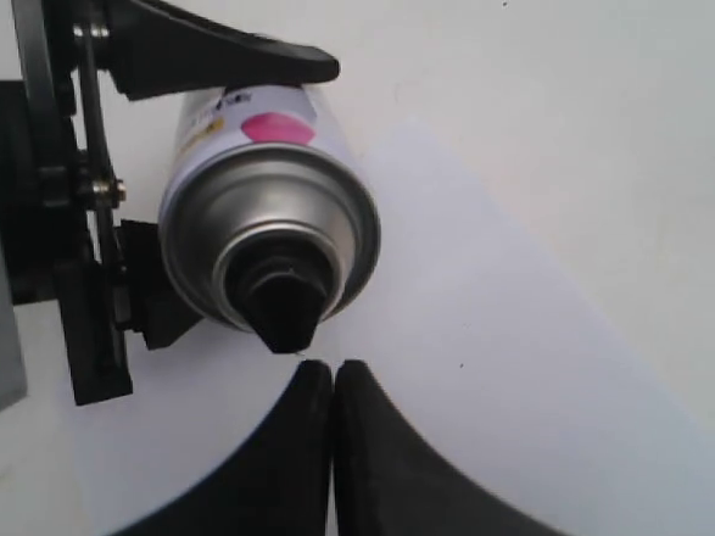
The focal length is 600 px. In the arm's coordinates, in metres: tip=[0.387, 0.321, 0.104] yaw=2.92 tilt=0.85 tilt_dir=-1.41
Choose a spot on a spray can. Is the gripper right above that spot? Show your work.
Spray can: at (269, 222)
Where the gripper would land: (445, 479)
Error right in the image ≈ -0.014 m
Error up in the image ≈ 0.049 m
Image right, in the arm's axes = (cos(yaw), sin(yaw)) = (cos(2.92), sin(2.92)) = (-0.976, 0.220)
Image up, in the arm's axes = (-sin(yaw), cos(yaw)) = (-0.220, -0.976)
Move = error right × image right + error up × image up = -0.014 × (-0.976, 0.220) + 0.049 × (-0.220, -0.976) = (0.003, -0.051) m
Goal = tip + move = (0.387, 0.321) + (0.003, -0.051) = (0.390, 0.270) m
Distance to move = √(0.003² + (-0.051)²) = 0.051 m
Lined up (within 0.02 m)? 0.051 ≥ 0.02, so no
